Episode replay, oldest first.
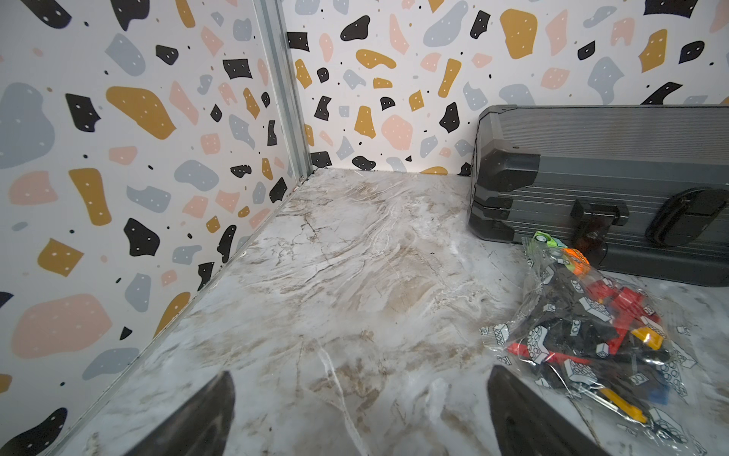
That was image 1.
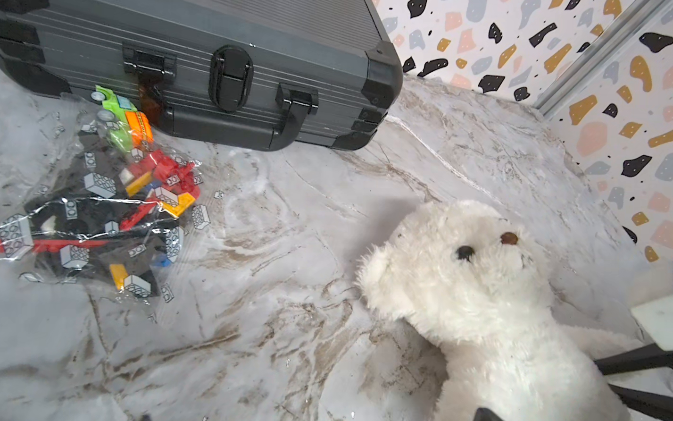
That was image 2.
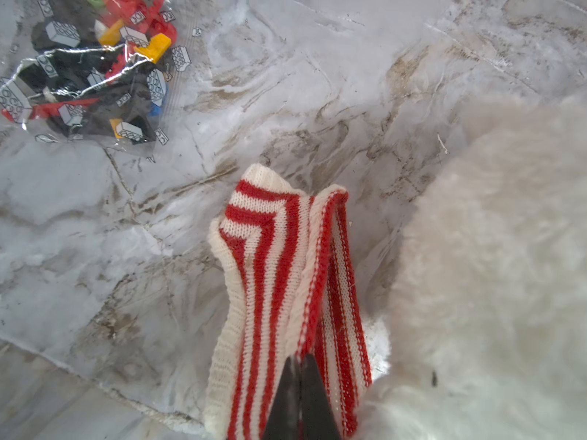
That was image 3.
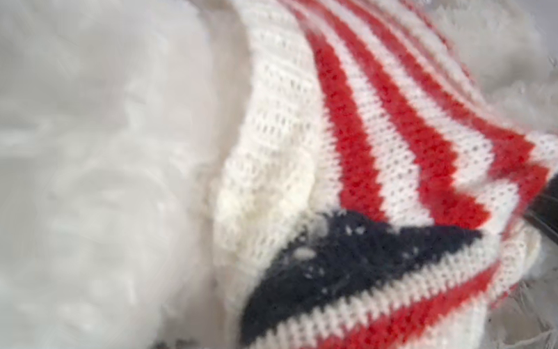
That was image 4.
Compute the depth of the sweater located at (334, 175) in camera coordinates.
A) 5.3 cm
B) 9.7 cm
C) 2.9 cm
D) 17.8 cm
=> B
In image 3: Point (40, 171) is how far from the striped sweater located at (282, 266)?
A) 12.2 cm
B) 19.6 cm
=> B
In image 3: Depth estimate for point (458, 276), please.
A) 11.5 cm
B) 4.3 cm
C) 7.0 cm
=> C
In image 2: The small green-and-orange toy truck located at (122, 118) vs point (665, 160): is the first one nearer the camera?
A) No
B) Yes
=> B
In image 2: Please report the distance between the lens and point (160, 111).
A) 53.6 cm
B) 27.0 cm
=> B
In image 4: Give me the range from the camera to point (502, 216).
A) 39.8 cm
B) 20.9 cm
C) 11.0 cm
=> C
